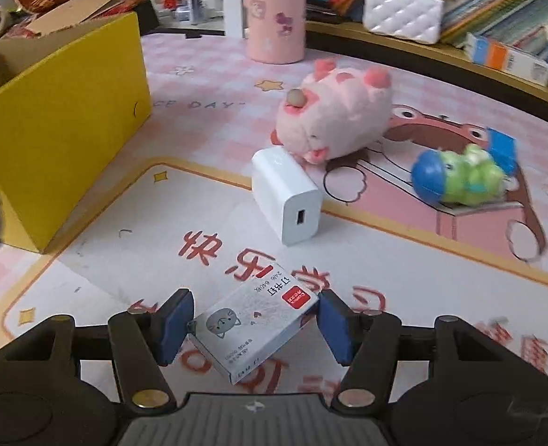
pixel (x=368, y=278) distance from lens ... 217 millimeters.
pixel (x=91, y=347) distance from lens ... 80 millimeters.
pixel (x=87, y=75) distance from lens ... 239 millimeters.
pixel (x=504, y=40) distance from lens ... 439 millimeters.
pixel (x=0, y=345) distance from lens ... 164 millimeters.
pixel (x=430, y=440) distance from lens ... 45 millimeters.
